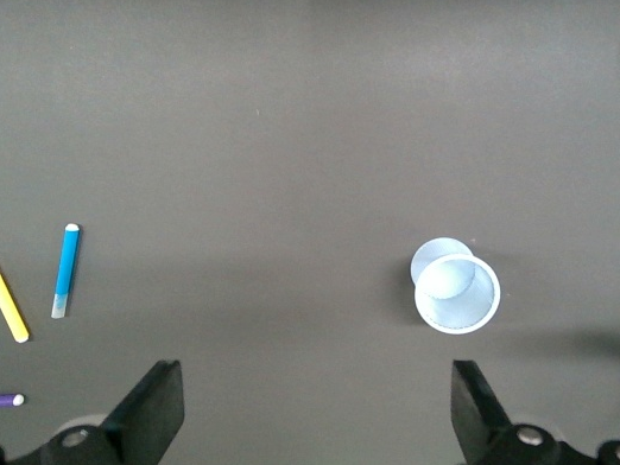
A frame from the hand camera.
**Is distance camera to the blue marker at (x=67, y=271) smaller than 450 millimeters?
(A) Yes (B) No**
(B) No

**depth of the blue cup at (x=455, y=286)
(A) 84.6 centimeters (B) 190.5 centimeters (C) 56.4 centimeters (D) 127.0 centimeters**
(C) 56.4 centimeters

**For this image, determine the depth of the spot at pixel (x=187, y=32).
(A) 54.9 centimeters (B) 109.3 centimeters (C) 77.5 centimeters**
(A) 54.9 centimeters

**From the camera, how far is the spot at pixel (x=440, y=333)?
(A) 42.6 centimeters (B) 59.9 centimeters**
(B) 59.9 centimeters

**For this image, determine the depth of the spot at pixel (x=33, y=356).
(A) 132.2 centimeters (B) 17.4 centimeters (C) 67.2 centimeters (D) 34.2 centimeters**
(C) 67.2 centimeters

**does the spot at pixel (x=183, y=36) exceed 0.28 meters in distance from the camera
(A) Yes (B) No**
(A) Yes

